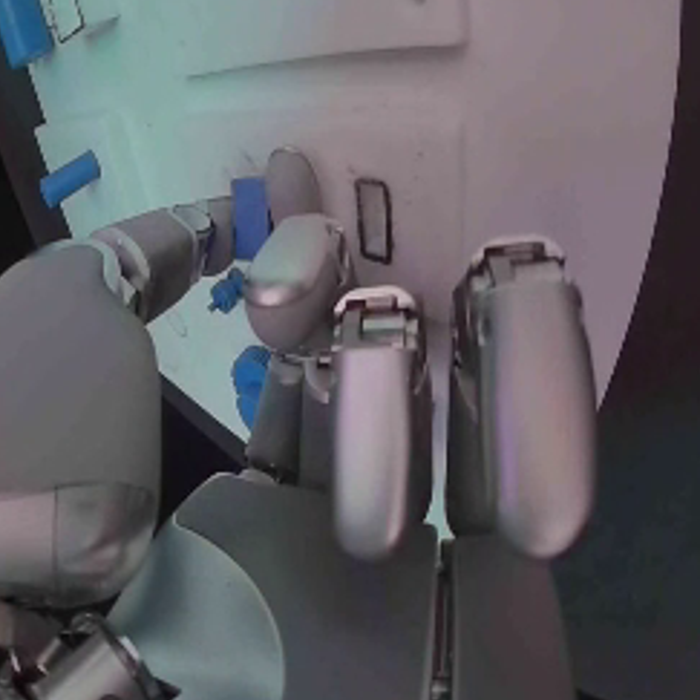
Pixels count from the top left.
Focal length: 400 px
Which is at a greater distance from the camera, the spot at (154,82) or the spot at (456,151)? -> That's the spot at (154,82).
Which is at a greater distance from the camera, the spot at (249,378) or the spot at (194,73)? -> That's the spot at (249,378).
Which is at a greater distance from the camera, the spot at (485,108) or the spot at (131,128)? -> That's the spot at (131,128).
distance from camera to the spot at (511,33)? Give it in cm. No need to be exact. -> Somewhere near 8 centimetres.
Give the 3D distance separating the spot at (456,151) and the spot at (249,378). Give it in cm. No need to be exact. -> I'd say 16 centimetres.
How much distance lies between the spot at (154,82) and the spot at (194,73), point to point? Give it in cm. No need to be exact. -> Somewhere around 5 centimetres.
